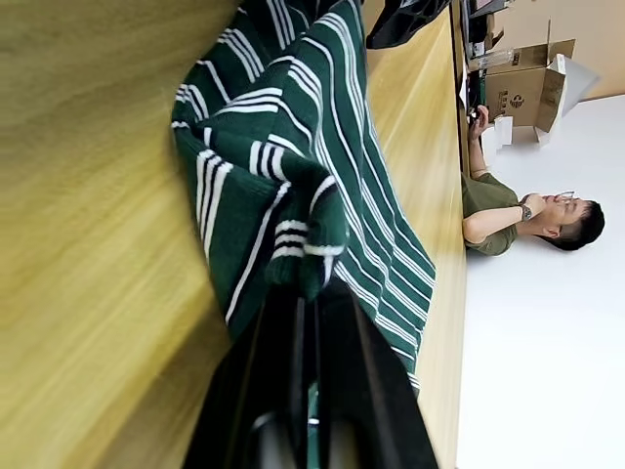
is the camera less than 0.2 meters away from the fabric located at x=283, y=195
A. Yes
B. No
A.
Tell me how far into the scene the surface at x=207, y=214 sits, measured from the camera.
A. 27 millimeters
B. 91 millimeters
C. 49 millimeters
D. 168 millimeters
B.
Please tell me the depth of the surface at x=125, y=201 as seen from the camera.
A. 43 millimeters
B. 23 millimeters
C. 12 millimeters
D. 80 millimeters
D.
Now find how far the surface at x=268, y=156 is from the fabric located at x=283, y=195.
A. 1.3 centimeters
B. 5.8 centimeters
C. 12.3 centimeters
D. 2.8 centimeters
A.
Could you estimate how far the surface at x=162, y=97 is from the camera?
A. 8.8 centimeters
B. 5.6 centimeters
A.
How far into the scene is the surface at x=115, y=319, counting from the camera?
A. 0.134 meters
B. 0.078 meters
B.
